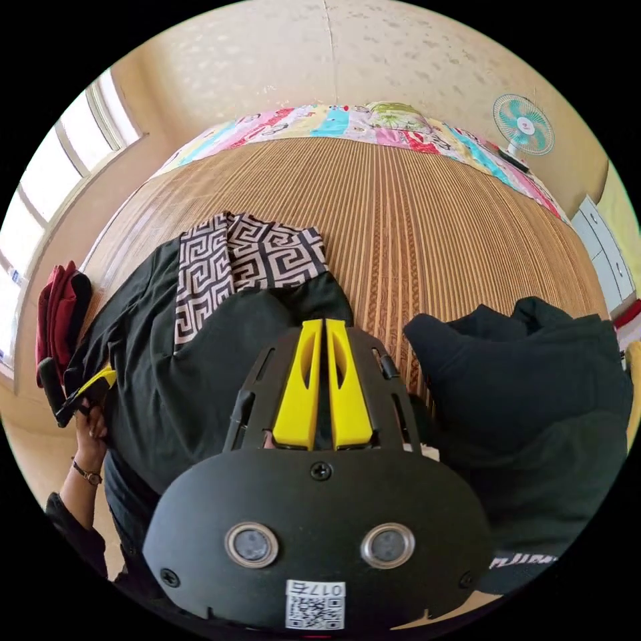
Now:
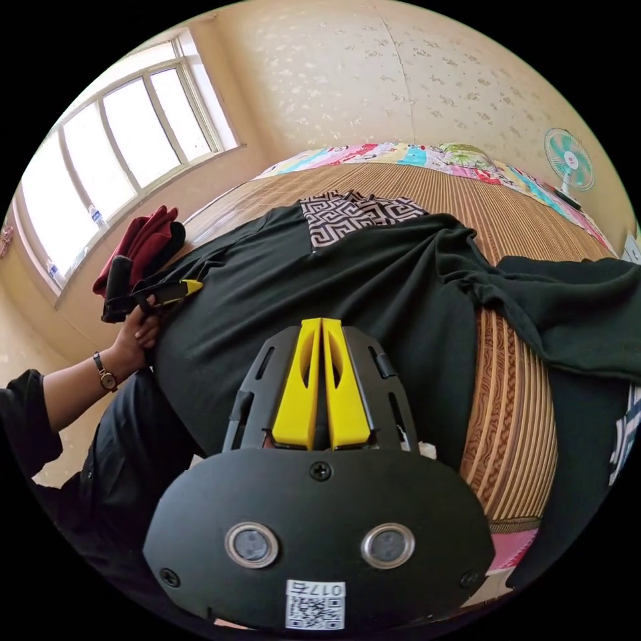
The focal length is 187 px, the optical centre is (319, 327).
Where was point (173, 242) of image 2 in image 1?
[80, 301]
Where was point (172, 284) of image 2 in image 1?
[94, 386]
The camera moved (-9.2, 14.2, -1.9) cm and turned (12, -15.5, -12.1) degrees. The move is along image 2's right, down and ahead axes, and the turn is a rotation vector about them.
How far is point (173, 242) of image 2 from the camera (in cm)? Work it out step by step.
Match in image 1: (80, 301)
Lens distortion: too large to triangulate
Estimated depth: about 47.8 cm
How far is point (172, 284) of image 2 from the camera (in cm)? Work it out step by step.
Match in image 1: (94, 386)
Lens distortion: too large to triangulate
Estimated depth: about 26.9 cm
